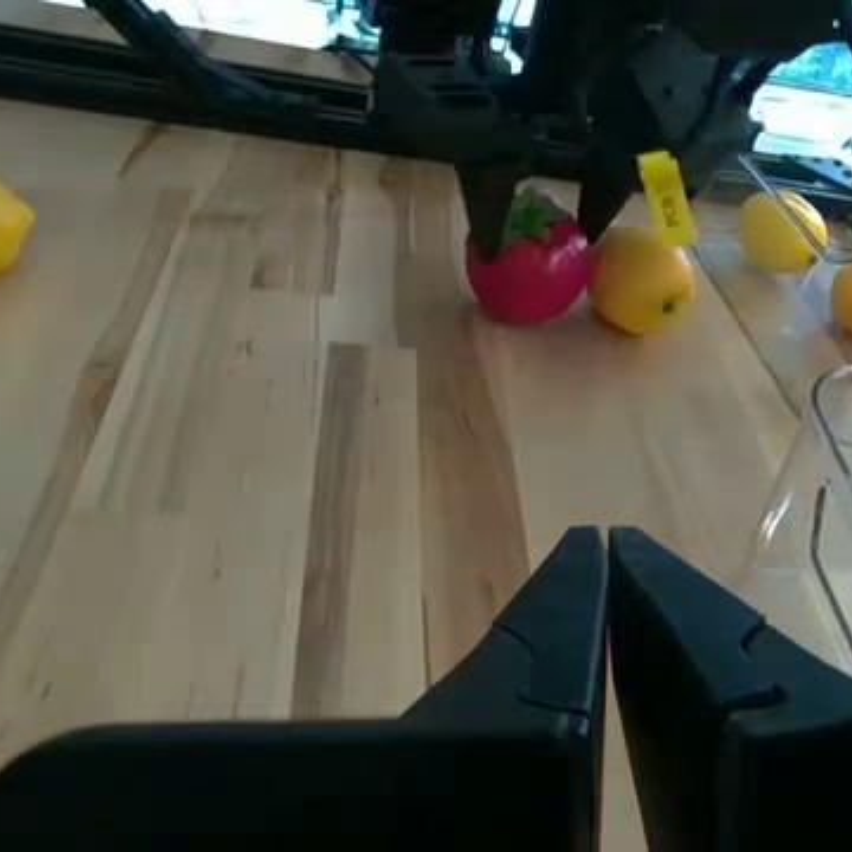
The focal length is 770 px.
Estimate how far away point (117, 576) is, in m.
0.272
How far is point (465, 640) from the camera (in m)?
0.285
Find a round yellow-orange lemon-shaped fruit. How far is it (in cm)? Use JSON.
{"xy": [642, 292], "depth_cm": 41.6}
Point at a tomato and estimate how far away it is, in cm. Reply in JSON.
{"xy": [533, 280], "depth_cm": 40.4}
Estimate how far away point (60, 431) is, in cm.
31.3
